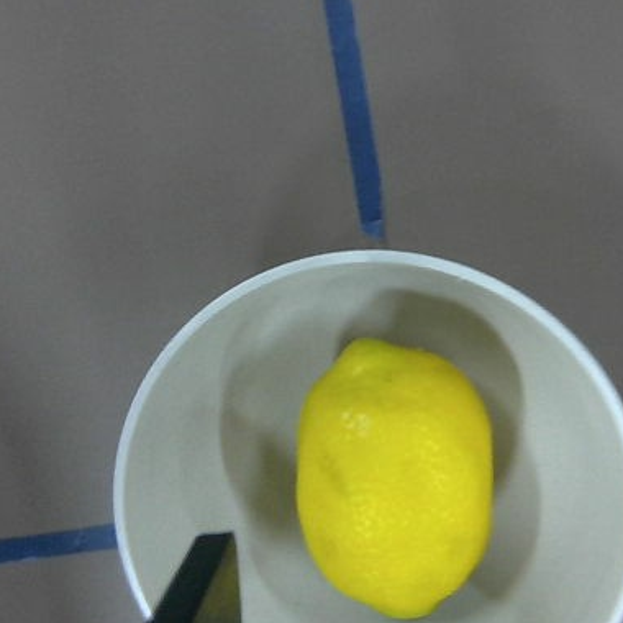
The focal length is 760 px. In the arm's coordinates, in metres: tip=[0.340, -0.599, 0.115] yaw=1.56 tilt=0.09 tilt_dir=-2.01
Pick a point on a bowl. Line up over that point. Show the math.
Bowl: at (205, 451)
Where the gripper would land: (469, 454)
Offset right in the picture ≈ -0.086 m
Offset up in the picture ≈ -0.004 m
Picture right, in the arm's axes = (cos(yaw), sin(yaw)) = (cos(1.56), sin(1.56)) = (0.011, 1.000)
Picture up, in the arm's axes = (-sin(yaw), cos(yaw)) = (-1.000, 0.011)
Move = offset right · picture right + offset up · picture up = -0.086 · (0.011, 1.000) + (-0.004) · (-1.000, 0.011) = (0.003, -0.086) m
New position = tip + move = (0.340, -0.599) + (0.003, -0.086) = (0.343, -0.685) m
Distance to move = √(0.003² + (-0.086)²) = 0.086 m
Lined up to begin with (within 0.02 m)? 0.086 ≥ 0.02, so no
